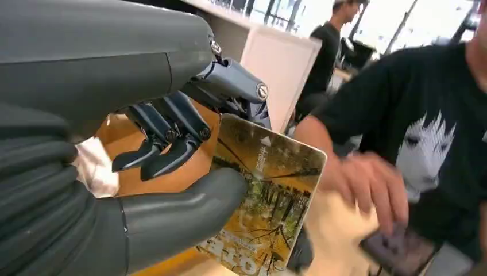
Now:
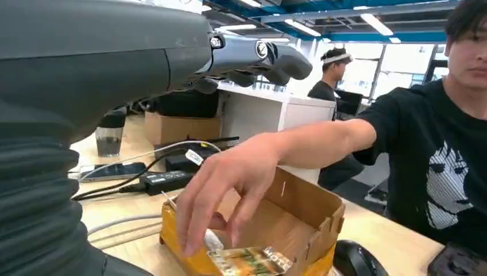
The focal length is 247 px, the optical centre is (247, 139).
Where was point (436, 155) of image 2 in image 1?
[417, 125]
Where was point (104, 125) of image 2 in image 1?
hidden
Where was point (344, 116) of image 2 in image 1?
[348, 67]
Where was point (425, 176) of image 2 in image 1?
[397, 147]
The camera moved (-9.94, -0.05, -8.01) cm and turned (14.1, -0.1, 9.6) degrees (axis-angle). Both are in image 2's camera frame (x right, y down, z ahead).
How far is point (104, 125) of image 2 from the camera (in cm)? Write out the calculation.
Match in image 1: hidden, so can't triangulate
Depth by eye ≈ 71.4 cm
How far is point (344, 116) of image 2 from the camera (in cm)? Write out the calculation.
Match in image 1: (348, 67)
Lens distortion: small
Without the rotation = (348, 67) rotated by (-14.1, 0.1, -9.6) degrees = (336, 115)
Shift in x = 336 - 344 = -8 px, too small to triangulate
Depth by eye ≈ 276.6 cm
